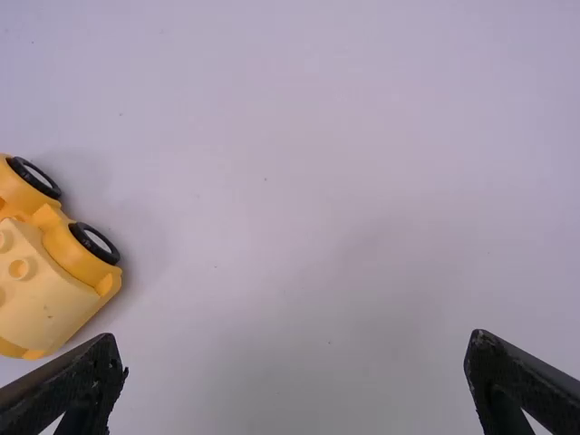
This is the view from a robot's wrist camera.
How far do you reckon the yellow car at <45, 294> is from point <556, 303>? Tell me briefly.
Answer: Somewhere around 23.5 cm.
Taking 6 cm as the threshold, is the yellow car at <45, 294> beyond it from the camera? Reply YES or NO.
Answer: YES
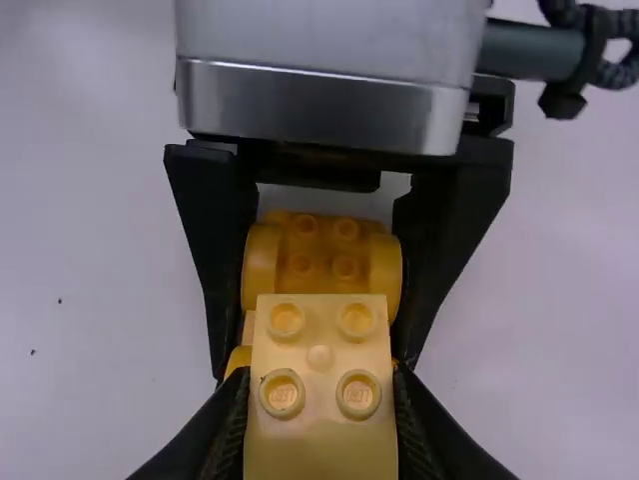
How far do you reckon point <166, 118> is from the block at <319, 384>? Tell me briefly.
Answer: Somewhere around 18.1 cm.
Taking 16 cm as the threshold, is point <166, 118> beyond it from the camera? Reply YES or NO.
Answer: YES
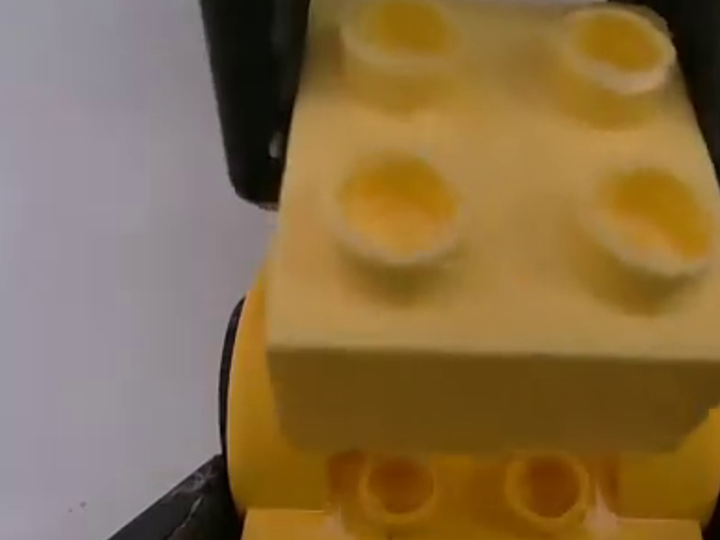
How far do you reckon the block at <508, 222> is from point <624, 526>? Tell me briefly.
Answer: Somewhere around 4.2 cm.
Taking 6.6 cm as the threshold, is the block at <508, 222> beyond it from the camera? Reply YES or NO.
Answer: NO
